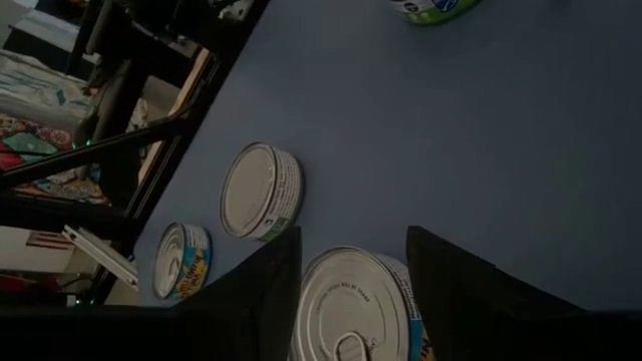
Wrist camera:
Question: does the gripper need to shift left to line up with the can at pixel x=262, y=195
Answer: Yes.

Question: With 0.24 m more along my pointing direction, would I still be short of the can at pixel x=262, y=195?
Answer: No.

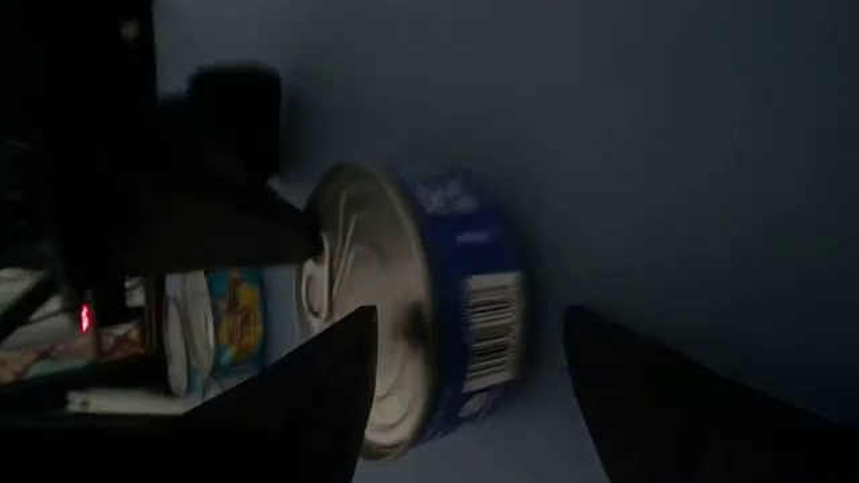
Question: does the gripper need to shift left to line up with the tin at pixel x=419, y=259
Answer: Yes.

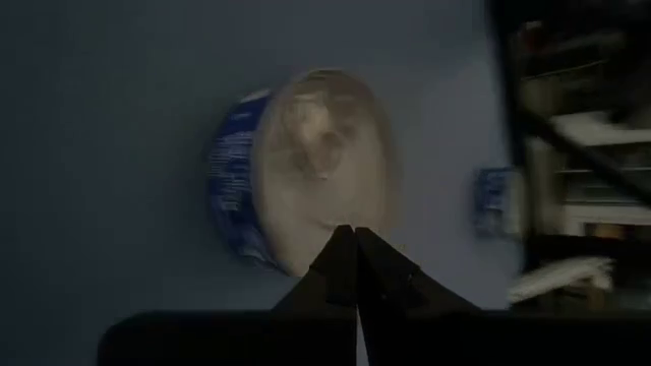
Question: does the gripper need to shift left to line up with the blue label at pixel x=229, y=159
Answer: Yes.

